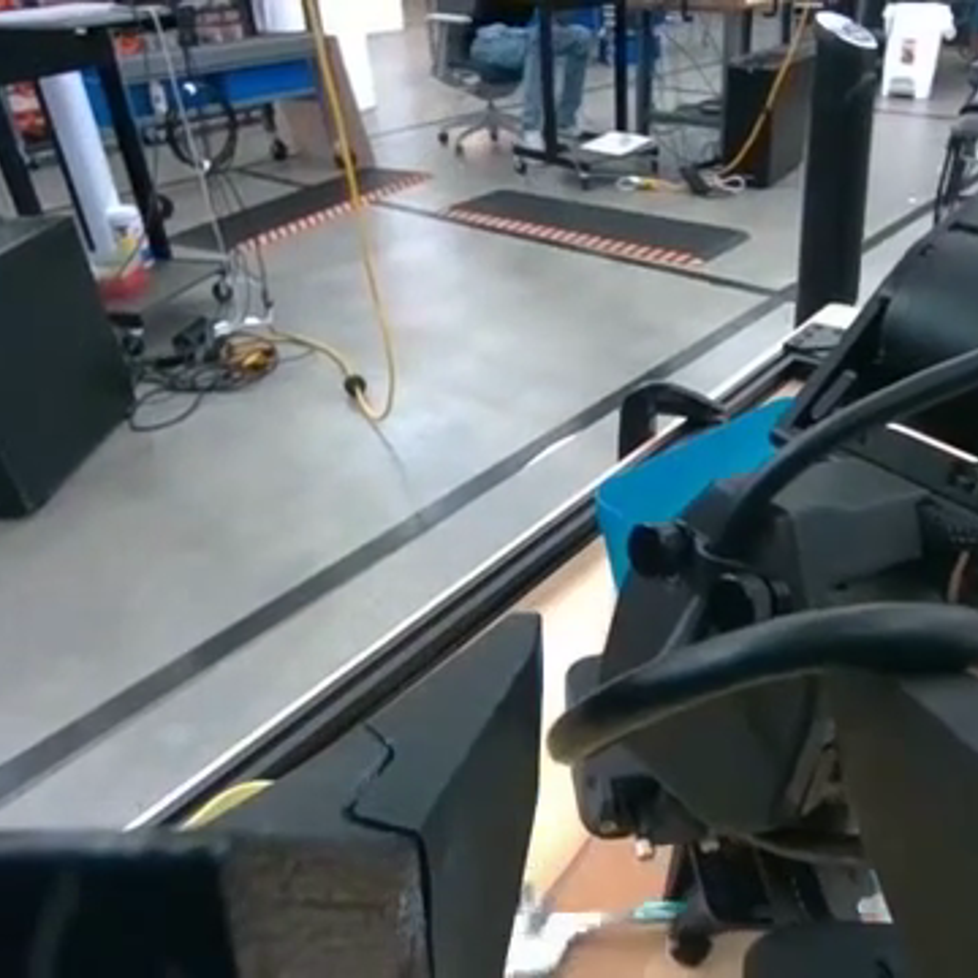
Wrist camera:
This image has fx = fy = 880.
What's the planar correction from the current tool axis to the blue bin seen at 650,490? right by 1.3 centimeters; down by 11.8 centimeters
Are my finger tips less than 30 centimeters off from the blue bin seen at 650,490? no
